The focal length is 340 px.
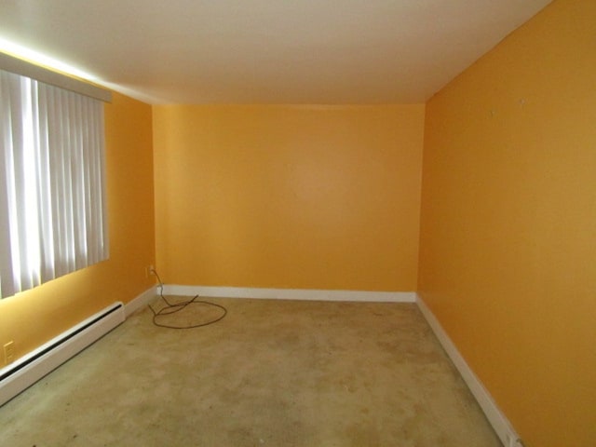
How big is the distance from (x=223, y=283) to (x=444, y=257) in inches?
98.1

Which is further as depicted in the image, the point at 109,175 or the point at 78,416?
the point at 109,175

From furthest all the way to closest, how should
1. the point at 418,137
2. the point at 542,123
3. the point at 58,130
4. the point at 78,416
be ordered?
the point at 418,137 > the point at 58,130 > the point at 78,416 > the point at 542,123

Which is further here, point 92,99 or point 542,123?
point 92,99

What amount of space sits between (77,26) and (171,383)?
2256 millimetres

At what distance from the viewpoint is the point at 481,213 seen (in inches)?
85.5

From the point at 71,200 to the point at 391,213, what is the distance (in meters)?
3.09

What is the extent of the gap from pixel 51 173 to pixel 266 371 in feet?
6.89

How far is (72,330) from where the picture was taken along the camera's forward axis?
2.68 meters

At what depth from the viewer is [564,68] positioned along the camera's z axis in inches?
55.6

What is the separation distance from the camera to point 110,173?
316cm

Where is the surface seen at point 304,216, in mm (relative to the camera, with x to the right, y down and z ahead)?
(71, -82, 3949)

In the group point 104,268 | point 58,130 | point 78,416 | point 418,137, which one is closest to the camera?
point 78,416

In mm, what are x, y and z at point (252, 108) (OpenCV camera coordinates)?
(-513, -1307, 3842)

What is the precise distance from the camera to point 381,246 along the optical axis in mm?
3922

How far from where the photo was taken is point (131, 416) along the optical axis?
2014 mm

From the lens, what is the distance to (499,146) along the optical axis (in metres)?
1.96

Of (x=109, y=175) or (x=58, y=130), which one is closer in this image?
(x=58, y=130)

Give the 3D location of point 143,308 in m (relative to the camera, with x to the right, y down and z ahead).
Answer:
(-1.69, 0.93, 3.71)

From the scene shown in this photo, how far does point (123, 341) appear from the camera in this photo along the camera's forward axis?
9.72ft

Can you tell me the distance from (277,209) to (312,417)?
7.76 ft

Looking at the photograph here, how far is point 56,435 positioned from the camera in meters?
1.86

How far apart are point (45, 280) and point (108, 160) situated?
4.14ft
